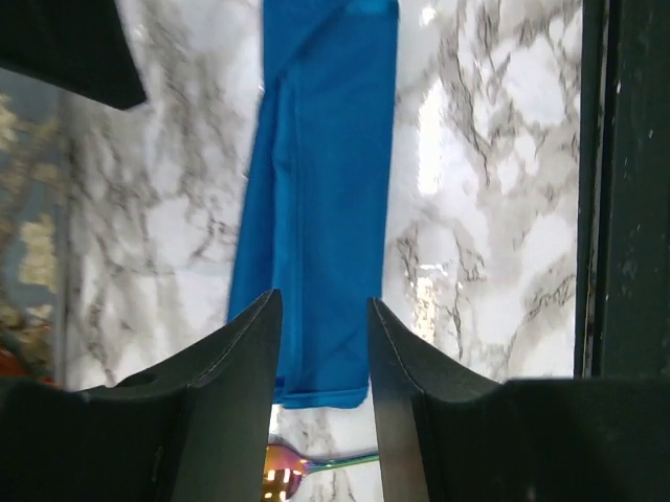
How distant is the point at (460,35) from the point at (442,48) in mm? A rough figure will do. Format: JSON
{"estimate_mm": 15}
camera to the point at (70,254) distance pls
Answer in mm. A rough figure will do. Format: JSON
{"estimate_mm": 249}
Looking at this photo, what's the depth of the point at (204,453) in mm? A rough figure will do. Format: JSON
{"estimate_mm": 68}
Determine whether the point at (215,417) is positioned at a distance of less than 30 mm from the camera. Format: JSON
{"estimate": false}
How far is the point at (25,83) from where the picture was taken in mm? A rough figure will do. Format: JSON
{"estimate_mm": 241}
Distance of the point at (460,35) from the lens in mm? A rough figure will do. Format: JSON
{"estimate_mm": 258}
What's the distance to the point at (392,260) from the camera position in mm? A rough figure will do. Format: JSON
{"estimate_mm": 259}
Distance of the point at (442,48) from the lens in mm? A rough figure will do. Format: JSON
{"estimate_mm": 258}
